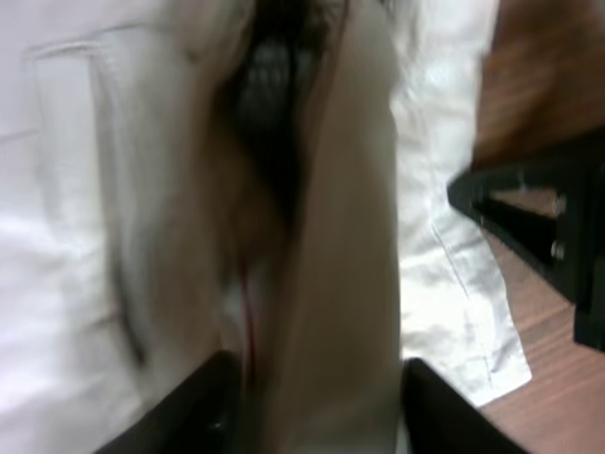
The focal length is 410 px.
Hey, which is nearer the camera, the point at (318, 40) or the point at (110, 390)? point at (318, 40)
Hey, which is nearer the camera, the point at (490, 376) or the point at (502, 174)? point at (502, 174)
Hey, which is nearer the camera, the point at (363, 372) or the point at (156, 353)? point at (363, 372)
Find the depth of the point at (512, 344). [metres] 0.230
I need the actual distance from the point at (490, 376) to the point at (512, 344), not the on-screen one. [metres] 0.022
